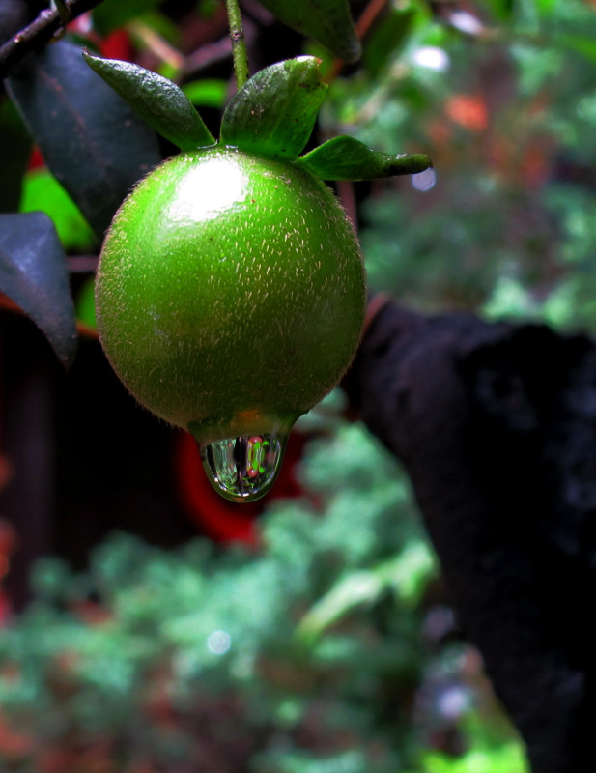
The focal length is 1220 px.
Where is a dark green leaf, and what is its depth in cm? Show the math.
Pixel: (82, 129)
Edge pixels: (38, 52), (123, 197)
Size in the image = √((123 - 38)² + (197 - 52)²) = 168 px
True size ≈ 1.5 cm
Depth = focal length × true size / size in the image = 1220 × 1.5 / 168 = 10.9 cm
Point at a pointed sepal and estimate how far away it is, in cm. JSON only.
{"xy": [359, 161], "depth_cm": 8.4}
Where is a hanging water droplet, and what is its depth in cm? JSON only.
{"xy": [243, 465], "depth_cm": 8.8}
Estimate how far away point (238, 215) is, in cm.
8.3
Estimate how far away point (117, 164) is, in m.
0.107
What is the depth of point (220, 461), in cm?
8.8
